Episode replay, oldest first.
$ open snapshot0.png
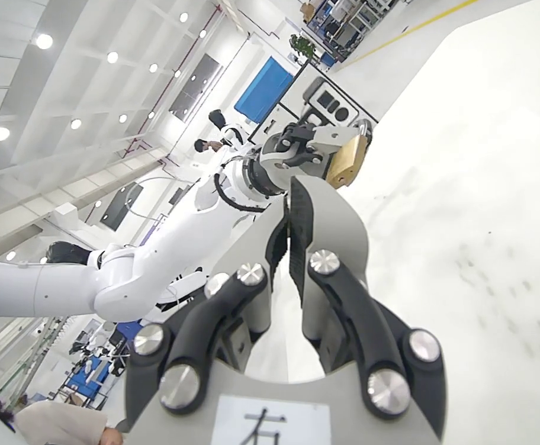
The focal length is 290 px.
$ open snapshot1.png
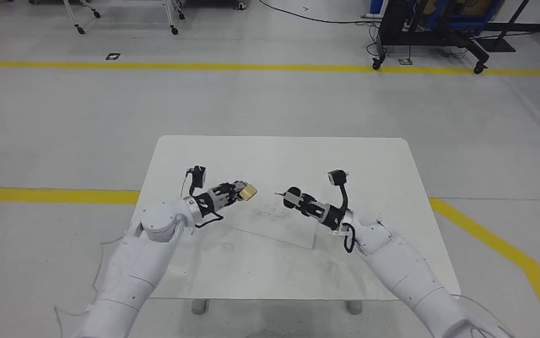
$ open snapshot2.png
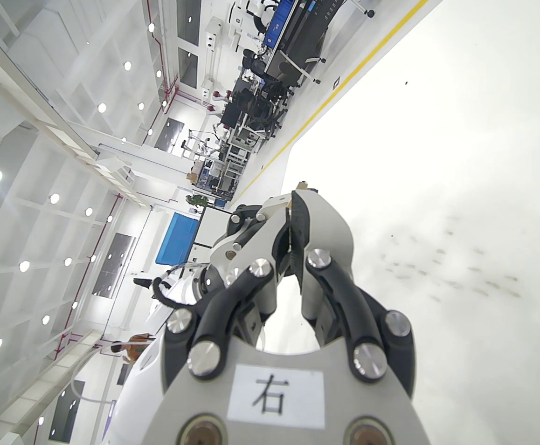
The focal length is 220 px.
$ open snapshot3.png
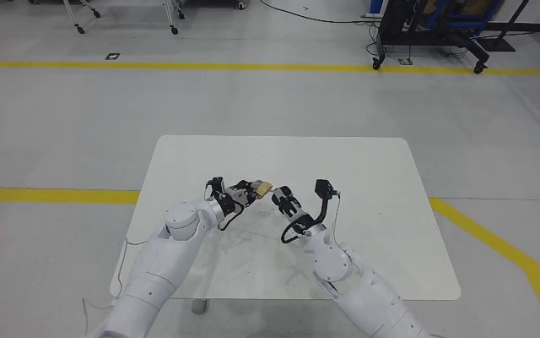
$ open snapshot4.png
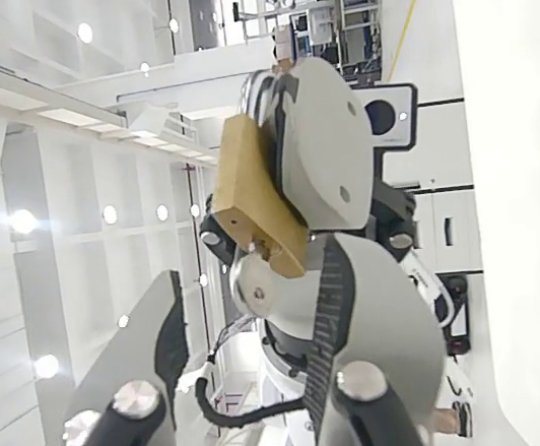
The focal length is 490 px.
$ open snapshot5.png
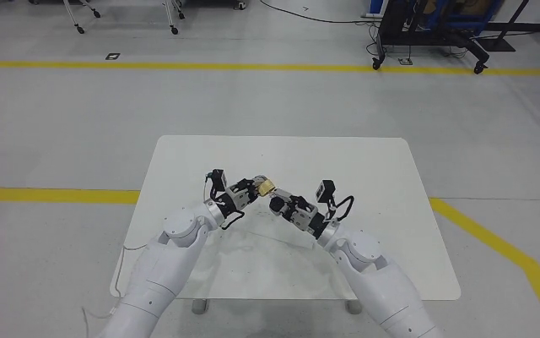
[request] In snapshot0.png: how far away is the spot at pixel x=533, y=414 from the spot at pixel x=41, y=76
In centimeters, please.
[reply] 627 cm.
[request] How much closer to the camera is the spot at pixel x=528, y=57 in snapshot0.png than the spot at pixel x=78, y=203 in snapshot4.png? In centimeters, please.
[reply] 538 cm.
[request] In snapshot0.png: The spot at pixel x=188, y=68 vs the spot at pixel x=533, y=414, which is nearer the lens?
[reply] The spot at pixel x=533, y=414.
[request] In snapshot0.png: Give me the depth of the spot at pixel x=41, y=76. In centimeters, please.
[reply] 430 cm.
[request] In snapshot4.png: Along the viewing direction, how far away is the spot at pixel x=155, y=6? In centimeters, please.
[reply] 764 cm.
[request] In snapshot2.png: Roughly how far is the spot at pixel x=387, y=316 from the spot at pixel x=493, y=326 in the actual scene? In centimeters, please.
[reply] 13 cm.
